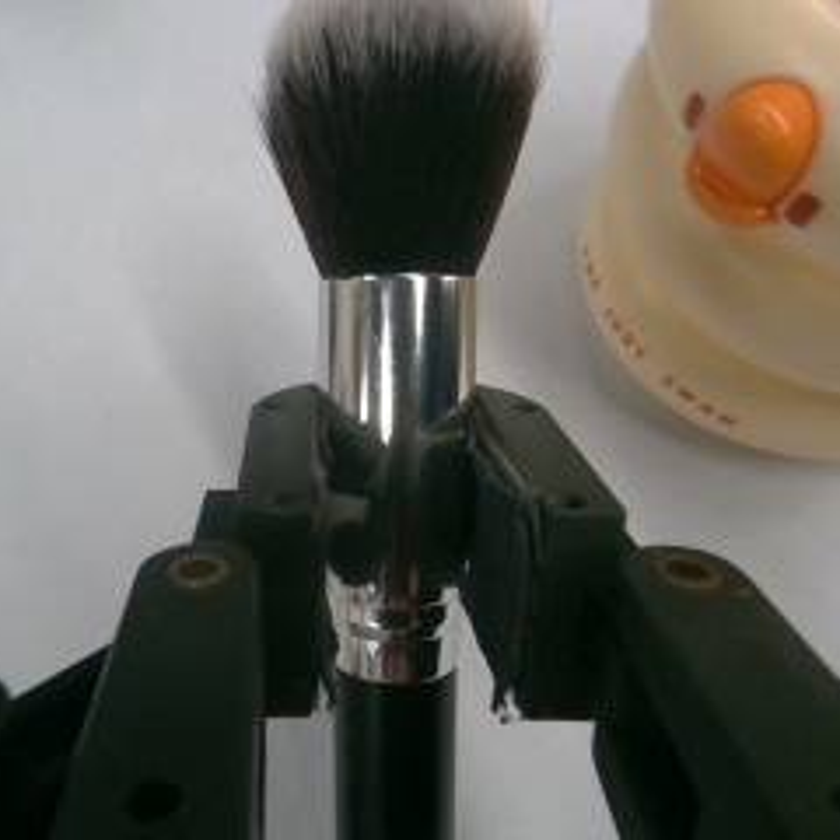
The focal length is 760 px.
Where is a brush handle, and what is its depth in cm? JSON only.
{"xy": [397, 719], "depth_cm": 9.2}
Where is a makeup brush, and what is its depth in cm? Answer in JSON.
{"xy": [400, 78], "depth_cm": 8.5}
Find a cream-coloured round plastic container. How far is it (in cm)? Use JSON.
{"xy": [824, 229], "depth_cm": 10.9}
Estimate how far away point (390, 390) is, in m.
0.09
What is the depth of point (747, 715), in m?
0.05
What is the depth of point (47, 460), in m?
0.20
